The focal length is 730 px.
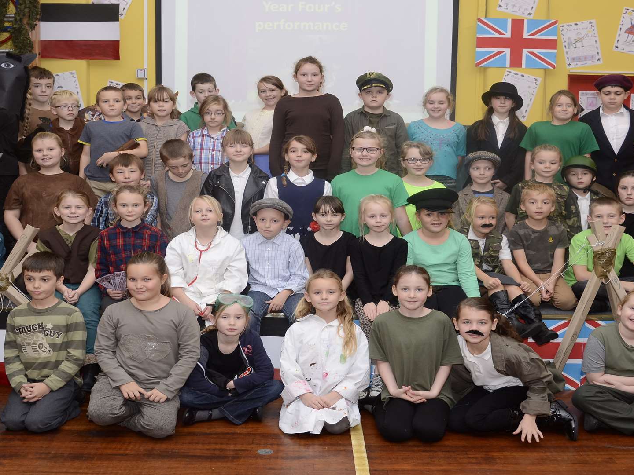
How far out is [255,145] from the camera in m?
5.85

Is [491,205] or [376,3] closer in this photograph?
[491,205]

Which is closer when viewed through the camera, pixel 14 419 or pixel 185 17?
pixel 14 419

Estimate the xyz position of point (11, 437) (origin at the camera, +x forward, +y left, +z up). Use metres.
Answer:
(3.51, 1.47, -0.96)

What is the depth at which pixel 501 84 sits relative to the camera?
5633mm

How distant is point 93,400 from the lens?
3.58 metres

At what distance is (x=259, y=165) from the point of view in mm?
5706

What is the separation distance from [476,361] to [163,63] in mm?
4692

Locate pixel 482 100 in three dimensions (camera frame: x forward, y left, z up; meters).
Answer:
(6.45, -1.45, 1.21)

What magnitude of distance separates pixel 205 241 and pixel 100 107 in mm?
1774

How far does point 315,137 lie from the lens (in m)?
5.33

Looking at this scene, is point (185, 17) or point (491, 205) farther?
point (185, 17)

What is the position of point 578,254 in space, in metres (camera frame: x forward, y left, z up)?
(4.75, -1.69, -0.11)

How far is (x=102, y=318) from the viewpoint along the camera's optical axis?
12.3 feet

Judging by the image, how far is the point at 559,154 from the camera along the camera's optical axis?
5.16 meters

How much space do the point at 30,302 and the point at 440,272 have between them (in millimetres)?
2318

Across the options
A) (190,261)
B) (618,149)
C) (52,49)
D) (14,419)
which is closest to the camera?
(14,419)

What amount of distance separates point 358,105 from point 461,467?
457cm

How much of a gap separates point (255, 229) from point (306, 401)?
5.29ft

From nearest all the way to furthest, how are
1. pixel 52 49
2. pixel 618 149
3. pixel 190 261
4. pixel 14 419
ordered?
pixel 14 419 → pixel 190 261 → pixel 618 149 → pixel 52 49

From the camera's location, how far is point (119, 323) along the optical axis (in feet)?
12.2

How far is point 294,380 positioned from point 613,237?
200cm

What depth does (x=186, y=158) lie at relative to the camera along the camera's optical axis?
491cm
